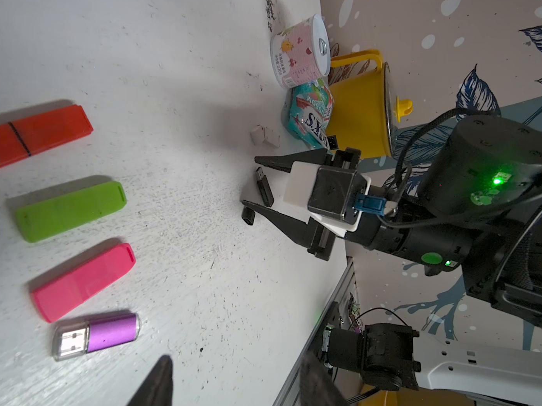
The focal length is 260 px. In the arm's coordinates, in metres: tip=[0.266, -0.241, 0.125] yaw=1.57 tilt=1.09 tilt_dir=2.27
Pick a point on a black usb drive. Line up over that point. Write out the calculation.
Black usb drive: at (263, 188)
Where the gripper would land: (91, 324)
Offset right in the picture ≈ 0.201 m
Offset up in the picture ≈ 0.116 m
Picture right, in the arm's axes = (cos(yaw), sin(yaw)) = (cos(1.57), sin(1.57)) = (0.001, 1.000)
Picture up, in the arm's axes = (-sin(yaw), cos(yaw)) = (-1.000, 0.001)
Move = offset right × picture right + offset up × picture up = 0.201 × (0.001, 1.000) + 0.116 × (-1.000, 0.001) = (-0.116, 0.201) m
New position = tip + move = (0.266, -0.241) + (-0.116, 0.201) = (0.150, -0.040) m
Length of the move = √((-0.116)² + 0.201²) = 0.232 m
Lined up to begin with (within 0.02 m)? 0.232 ≥ 0.02, so no
